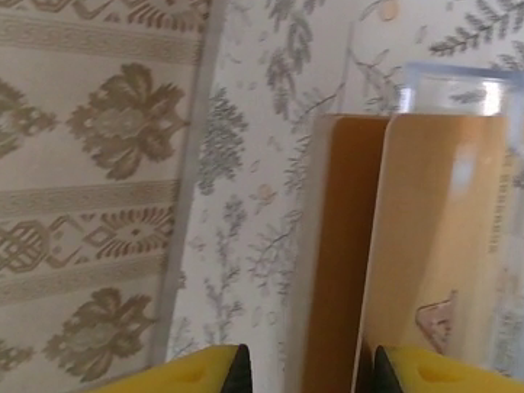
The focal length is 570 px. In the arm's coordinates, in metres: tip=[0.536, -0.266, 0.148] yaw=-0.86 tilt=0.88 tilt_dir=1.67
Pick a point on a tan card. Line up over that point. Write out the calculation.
Tan card: pixel (427, 251)
Where the gripper would land: (331, 364)
Offset right in the image: about 0.008 m
Offset up in the image: about 0.018 m
Image right, in the arm's axes = (cos(yaw), sin(yaw)) = (cos(-0.86), sin(-0.86)) = (0.652, -0.758)
Image up, in the arm's axes = (-sin(yaw), cos(yaw)) = (0.758, 0.652)
Move = offset right * image right + offset up * image up = 0.008 * (0.652, -0.758) + 0.018 * (0.758, 0.652) = (0.019, 0.006) m
New position = tip + move = (0.536, -0.266) + (0.019, 0.006) = (0.555, -0.260) m
Distance to move = sqrt(0.019^2 + 0.006^2) = 0.01992 m
Lined up to begin with (within 0.02 m)? 0.01992 < 0.02, so yes
